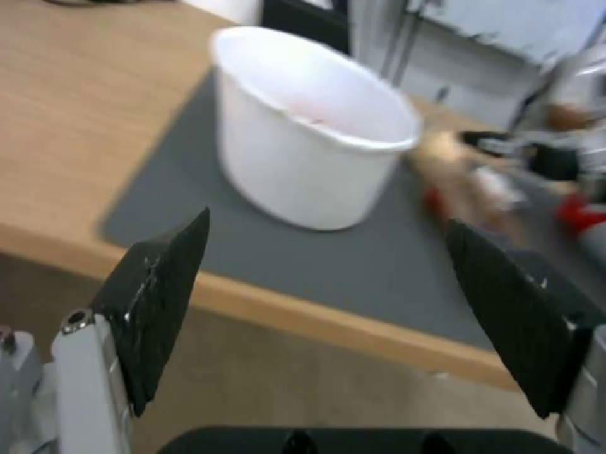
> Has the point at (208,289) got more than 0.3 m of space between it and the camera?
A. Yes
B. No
B. No
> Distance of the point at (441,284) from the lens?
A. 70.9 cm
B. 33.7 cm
B. 33.7 cm
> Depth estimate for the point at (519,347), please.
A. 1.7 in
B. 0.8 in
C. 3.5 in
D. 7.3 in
C. 3.5 in
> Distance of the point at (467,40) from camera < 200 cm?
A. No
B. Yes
A. No
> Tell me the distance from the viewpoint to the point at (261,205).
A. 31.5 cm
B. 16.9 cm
A. 31.5 cm
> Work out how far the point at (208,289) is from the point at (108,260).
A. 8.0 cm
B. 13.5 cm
A. 8.0 cm
